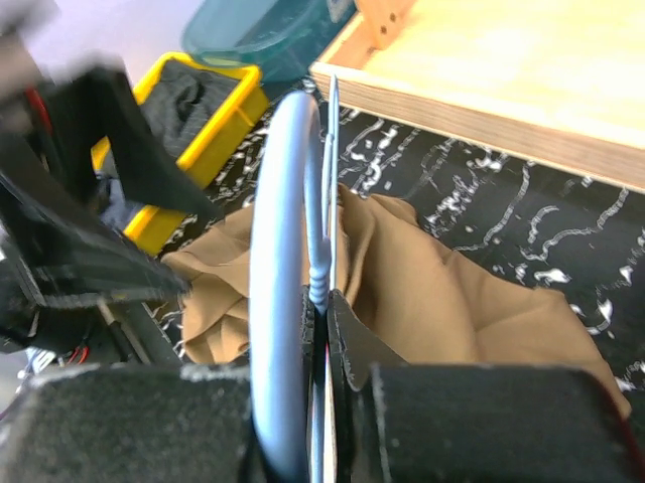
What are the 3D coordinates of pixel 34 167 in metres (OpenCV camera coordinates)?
(-0.137, -0.037, 0.183)

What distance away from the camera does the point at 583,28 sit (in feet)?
1.345

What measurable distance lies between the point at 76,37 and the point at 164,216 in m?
0.349

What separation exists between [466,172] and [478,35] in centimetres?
19.6

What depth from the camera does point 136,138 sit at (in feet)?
0.833

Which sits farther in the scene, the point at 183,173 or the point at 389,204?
the point at 389,204

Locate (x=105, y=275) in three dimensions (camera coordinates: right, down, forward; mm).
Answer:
(-125, 17, 222)

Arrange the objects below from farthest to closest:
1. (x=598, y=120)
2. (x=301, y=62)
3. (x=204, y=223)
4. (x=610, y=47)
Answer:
(x=301, y=62), (x=204, y=223), (x=610, y=47), (x=598, y=120)

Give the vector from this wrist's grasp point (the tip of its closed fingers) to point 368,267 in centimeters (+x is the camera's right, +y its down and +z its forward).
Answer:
(3.4, -0.3, 15.5)

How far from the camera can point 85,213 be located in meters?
0.201

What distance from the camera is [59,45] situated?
0.596m

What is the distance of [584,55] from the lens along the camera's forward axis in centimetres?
39.5

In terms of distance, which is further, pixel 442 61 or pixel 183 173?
pixel 442 61

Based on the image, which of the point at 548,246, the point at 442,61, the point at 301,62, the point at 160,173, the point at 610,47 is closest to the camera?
the point at 160,173

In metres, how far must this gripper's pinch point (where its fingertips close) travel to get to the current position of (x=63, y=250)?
0.154

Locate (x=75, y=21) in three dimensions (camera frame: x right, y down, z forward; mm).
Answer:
(-383, -342, 594)

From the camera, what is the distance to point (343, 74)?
460 mm

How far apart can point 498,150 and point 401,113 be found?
117mm

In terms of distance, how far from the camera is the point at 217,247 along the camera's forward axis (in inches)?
14.97

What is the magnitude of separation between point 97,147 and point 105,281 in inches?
3.59

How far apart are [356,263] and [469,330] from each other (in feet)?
0.315

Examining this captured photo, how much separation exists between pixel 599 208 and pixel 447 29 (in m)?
0.302

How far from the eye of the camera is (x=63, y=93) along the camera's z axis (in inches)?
8.51

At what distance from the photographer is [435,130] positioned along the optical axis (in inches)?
16.93

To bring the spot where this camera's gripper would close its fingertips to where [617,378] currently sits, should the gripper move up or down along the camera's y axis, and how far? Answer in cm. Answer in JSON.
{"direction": "down", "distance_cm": 7.3}

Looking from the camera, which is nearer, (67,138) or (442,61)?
(67,138)

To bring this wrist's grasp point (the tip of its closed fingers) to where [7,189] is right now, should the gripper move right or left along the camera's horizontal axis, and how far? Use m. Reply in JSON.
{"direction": "left", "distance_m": 0.140}
